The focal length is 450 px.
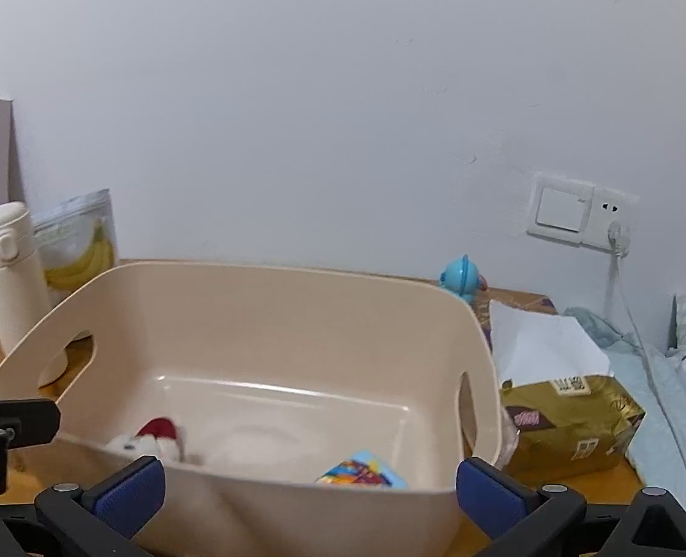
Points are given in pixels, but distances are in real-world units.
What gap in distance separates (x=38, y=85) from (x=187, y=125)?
273mm

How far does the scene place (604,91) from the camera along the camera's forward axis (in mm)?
508

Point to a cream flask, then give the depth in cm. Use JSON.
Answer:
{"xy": [9, 280], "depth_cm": 32.7}

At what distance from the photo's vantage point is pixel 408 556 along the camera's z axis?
20.2 centimetres

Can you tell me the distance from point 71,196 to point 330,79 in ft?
1.41

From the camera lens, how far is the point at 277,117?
56.8 centimetres

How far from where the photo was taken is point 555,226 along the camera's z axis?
23.30 inches

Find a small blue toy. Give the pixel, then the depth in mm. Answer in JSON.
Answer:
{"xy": [462, 278], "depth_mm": 535}

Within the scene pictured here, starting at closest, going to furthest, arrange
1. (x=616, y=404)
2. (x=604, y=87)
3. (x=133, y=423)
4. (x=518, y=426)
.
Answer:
(x=518, y=426)
(x=616, y=404)
(x=133, y=423)
(x=604, y=87)

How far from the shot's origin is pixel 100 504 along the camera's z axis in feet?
0.26

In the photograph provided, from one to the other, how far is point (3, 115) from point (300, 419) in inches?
25.93

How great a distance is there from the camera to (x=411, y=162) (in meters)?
0.58

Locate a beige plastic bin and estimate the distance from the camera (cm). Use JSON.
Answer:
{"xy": [260, 299], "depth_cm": 36.9}

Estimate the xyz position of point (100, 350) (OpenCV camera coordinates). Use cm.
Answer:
(-20.2, 5.4, 34.1)

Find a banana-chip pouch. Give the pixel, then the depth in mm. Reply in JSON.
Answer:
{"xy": [79, 246], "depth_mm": 444}

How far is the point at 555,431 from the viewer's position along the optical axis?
0.937ft

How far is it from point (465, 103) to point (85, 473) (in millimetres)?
556

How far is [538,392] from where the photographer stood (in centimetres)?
31.3

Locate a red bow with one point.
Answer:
(163, 429)

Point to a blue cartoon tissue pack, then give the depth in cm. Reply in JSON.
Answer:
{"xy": [361, 473], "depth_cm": 29.1}

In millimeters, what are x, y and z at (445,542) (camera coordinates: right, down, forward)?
(56, 134, 205)

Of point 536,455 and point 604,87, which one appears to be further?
point 604,87

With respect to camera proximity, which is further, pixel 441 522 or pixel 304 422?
pixel 304 422
